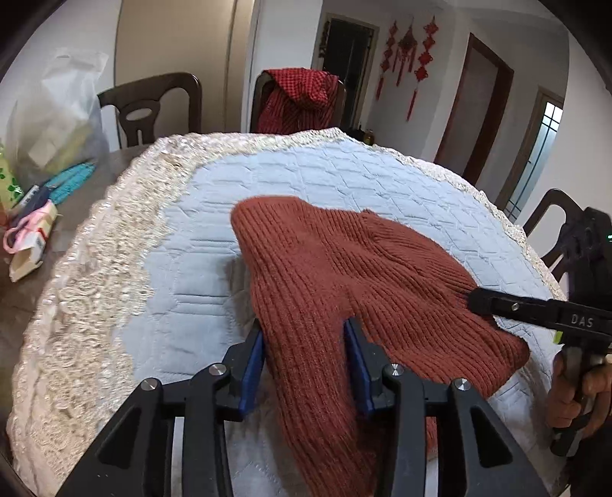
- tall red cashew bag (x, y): Not visible
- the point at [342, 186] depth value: 313 millimeters
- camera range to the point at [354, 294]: 131 millimeters
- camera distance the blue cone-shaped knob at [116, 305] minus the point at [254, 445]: Blue cone-shaped knob not found
